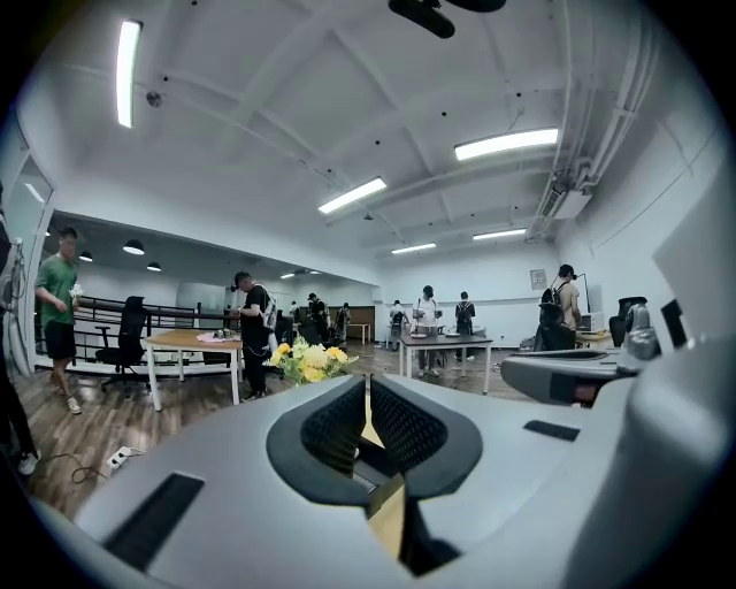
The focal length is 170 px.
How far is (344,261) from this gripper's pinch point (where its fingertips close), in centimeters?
511.2

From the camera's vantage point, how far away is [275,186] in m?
3.06

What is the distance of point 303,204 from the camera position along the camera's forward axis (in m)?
3.69

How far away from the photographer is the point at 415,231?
462.8 cm

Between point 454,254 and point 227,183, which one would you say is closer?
point 227,183

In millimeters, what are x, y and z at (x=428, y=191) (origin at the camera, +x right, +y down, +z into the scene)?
(1168, -1851, 2880)

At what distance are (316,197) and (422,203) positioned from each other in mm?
2350

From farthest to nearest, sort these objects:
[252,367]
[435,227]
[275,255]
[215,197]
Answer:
[435,227] > [275,255] > [215,197] > [252,367]

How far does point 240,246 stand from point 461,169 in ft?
13.54

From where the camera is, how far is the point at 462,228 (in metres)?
3.90

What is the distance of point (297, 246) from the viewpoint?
377.4cm

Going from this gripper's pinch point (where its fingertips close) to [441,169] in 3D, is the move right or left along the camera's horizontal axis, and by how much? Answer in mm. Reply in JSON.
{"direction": "right", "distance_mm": 1329}

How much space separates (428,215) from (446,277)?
2242mm

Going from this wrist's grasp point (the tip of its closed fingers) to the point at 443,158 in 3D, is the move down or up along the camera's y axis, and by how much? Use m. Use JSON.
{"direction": "up", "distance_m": 2.268}

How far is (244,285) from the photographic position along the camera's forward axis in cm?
190.2

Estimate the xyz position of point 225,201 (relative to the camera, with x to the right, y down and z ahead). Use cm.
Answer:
(-250.0, -159.5, 241.6)

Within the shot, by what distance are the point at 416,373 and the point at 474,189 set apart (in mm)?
3797

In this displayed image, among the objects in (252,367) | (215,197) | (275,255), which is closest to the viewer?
(252,367)

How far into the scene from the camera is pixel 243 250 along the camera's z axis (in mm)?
2741

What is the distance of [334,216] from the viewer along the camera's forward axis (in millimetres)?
4196

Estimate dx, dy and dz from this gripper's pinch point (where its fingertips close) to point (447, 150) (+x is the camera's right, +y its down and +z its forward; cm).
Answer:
(130.9, -230.9, 206.9)

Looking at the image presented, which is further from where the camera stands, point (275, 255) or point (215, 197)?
point (275, 255)

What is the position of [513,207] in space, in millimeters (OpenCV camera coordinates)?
(3375, -1902, 3037)

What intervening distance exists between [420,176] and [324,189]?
75.33 inches

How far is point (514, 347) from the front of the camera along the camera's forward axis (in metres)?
3.94

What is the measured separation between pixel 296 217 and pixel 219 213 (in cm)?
169.9

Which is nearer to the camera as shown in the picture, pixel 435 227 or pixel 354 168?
pixel 354 168
